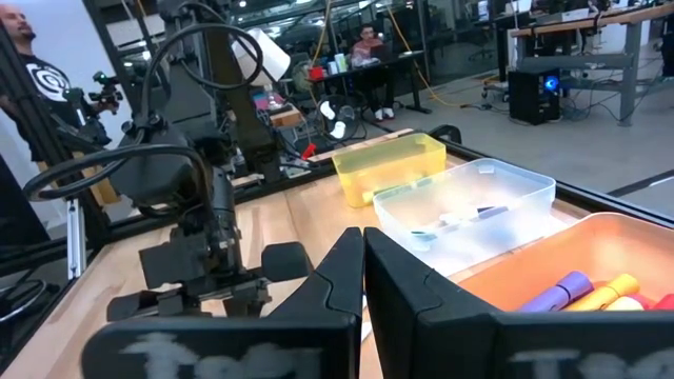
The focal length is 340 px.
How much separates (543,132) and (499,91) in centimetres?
124.6

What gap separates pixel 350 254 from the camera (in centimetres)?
8.4

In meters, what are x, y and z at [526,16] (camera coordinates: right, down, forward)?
(1.975, -1.783, 3.520)

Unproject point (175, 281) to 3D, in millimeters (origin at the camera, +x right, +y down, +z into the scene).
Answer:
(-124, 73, 264)

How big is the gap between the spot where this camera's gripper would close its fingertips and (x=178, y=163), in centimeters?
20.5

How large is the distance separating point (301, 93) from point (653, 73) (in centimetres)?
347.3

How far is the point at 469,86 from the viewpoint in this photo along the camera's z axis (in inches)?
192.66

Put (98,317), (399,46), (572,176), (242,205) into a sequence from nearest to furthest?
1. (98,317)
2. (242,205)
3. (572,176)
4. (399,46)

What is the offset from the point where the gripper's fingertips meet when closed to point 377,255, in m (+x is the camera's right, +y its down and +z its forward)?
(0.000, -0.002, -0.024)

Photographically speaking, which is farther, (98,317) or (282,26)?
(282,26)

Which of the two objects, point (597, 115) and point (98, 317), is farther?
point (597, 115)

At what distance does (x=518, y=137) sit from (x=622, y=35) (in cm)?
107.4

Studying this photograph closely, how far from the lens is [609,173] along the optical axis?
2109 millimetres

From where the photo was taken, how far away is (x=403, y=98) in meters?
4.83

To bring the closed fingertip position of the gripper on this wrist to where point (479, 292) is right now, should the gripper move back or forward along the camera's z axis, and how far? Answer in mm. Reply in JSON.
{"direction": "forward", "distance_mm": 163}

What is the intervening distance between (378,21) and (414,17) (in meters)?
0.53

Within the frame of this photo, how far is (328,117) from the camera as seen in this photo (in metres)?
3.65

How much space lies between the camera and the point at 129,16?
14.352 feet

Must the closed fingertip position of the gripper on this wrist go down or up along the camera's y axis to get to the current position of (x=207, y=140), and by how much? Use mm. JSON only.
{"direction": "up", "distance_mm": 66}

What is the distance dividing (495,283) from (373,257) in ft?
0.76

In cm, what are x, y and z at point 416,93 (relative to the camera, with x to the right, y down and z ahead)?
(107.4, -126.6, 456.6)

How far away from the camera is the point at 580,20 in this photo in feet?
9.12

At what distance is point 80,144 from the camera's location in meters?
0.63

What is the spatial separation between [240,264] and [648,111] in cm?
381.1

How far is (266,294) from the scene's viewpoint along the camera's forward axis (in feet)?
1.06

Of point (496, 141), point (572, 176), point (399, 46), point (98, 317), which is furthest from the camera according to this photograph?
point (399, 46)

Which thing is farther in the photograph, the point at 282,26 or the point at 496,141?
the point at 282,26
